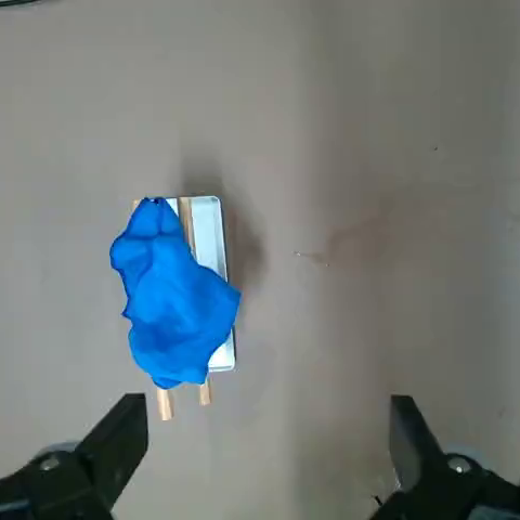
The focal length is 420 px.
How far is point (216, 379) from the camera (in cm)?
59.7
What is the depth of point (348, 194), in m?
0.56
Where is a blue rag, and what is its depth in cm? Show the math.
Location: (181, 308)
Edge pixels: (117, 238), (210, 356)
Apparent span = √((210 − 117)² + (356 − 238)²) = 150 px
Real span ≈ 15.4 cm
Distance = focal length × real span / apparent span = 420 × 15.4 / 150 = 43.1 cm
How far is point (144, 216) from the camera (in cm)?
40.7
